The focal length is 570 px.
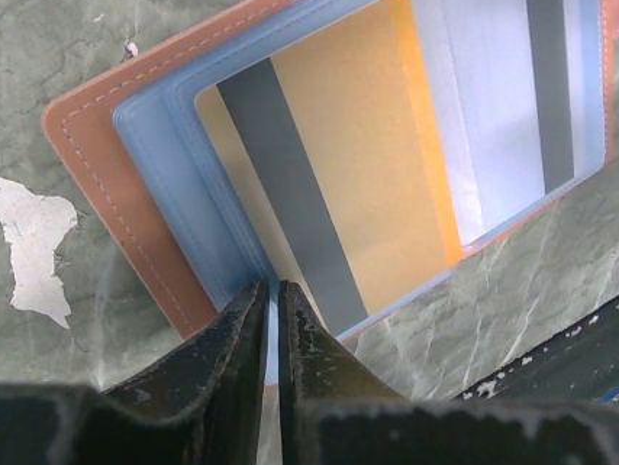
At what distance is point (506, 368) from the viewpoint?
0.236 metres

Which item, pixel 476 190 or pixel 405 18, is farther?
pixel 476 190

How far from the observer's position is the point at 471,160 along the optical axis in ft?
0.539

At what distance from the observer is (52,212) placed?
0.123 m

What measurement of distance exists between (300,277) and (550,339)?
14.4 centimetres

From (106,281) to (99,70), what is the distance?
5.0cm

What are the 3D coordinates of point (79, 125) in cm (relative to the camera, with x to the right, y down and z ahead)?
(-4.8, -2.2, 11.7)

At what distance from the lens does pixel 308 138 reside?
13.2 cm

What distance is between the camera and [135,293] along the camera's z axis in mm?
140

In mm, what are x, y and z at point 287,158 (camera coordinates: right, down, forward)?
(-5, -17, 132)

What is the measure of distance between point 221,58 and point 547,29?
0.320 feet

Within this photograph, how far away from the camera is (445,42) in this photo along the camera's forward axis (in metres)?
0.145

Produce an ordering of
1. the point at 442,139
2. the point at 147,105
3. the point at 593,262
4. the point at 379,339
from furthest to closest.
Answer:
the point at 593,262, the point at 379,339, the point at 442,139, the point at 147,105

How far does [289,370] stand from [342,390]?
0.012 m

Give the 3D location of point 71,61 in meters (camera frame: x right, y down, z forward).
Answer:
(-0.048, -0.035, 0.113)

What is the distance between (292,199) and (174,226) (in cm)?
2.9

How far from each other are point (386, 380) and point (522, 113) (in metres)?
0.100

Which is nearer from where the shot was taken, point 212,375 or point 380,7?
point 212,375

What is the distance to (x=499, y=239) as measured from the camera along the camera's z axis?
7.90 inches

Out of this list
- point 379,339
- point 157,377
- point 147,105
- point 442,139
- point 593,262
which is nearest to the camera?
point 157,377

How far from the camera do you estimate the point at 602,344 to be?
10.47 inches

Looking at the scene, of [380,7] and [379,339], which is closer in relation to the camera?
[380,7]

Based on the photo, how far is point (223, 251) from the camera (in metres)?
0.137
